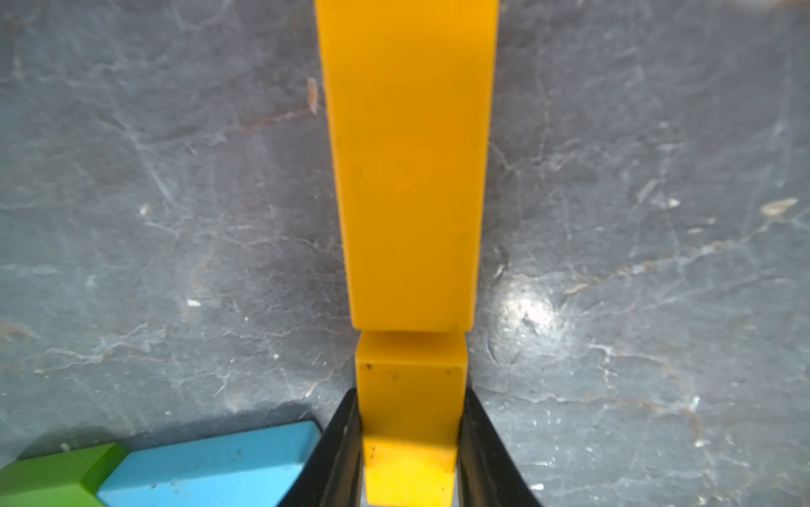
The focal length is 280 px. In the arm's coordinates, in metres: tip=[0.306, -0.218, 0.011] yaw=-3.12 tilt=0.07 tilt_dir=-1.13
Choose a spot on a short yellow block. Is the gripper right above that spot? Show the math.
Short yellow block: pixel (409, 377)
Where the gripper would land: (408, 406)
Offset right in the image ≈ 0.001 m
Offset up in the image ≈ 0.024 m
Image right, in the arm's axes = (cos(yaw), sin(yaw)) = (cos(-3.12), sin(-3.12)) = (-1.000, -0.022)
Image up, in the arm's axes = (-sin(yaw), cos(yaw)) = (0.022, -1.000)
Move = offset right × image right + offset up × image up = 0.001 × (-1.000, -0.022) + 0.024 × (0.022, -1.000) = (0.000, -0.024) m
Target = tip + move = (0.306, -0.218) + (0.000, -0.024) = (0.306, -0.242) m
Distance to move = √(0.000² + (-0.024)²) = 0.024 m
Lined up (within 0.02 m)? 0.024 ≥ 0.02, so no
